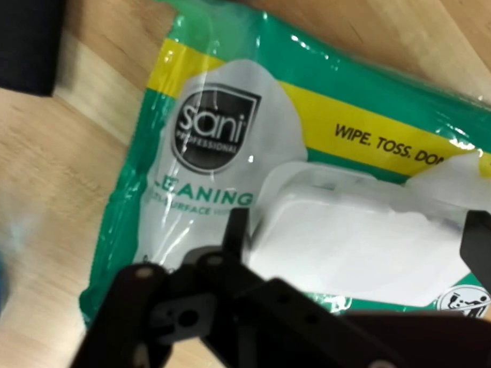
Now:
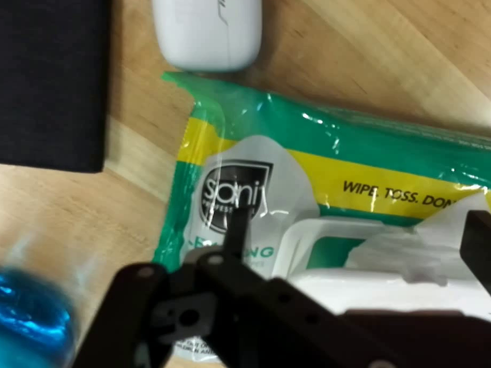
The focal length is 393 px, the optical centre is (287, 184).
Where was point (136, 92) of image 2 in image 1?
[101, 6]
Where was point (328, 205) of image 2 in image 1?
[317, 150]
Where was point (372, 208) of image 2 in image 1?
[363, 158]
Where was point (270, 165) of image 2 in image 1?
[258, 97]
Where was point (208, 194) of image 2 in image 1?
[184, 124]
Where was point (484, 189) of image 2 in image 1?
[480, 151]
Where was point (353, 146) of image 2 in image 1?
[350, 86]
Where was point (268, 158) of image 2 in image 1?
[256, 89]
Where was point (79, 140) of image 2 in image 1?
[26, 51]
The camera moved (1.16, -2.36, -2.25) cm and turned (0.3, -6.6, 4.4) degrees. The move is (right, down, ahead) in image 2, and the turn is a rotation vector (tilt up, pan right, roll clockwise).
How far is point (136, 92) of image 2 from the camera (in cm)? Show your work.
In image 1: (101, 6)
Lens distortion: small
Without the rotation = (101, 6) rotated by (-0.3, 6.6, -4.4) degrees = (142, 29)
Parallax in y = 29 - 92 = -63 px
Pixels from centre = 29 - 184 = -155 px
Depth = (focal length * move down - pixels from centre * move ahead) / parallax = (393 * (-2.36) - (-155) * (-2.25)) / (-63) = (-927.48 - 348.75) / (-63) = -1276.23 / (-63) = 20.3 cm
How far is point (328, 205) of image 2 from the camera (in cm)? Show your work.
In image 1: (317, 150)
Lens distortion: small
Without the rotation = (317, 150) rotated by (-0.3, 6.6, -4.4) degrees = (360, 148)
Parallax in y = 148 - 205 = -57 px
Pixels from centre = 148 - 184 = -36 px
Depth = (focal length * move down - pixels from centre * move ahead) / parallax = (393 * (-2.36) - (-36) * (-2.25)) / (-57) = (-927.48 - 81) / (-57) = -1008.48 / (-57) = 17.7 cm
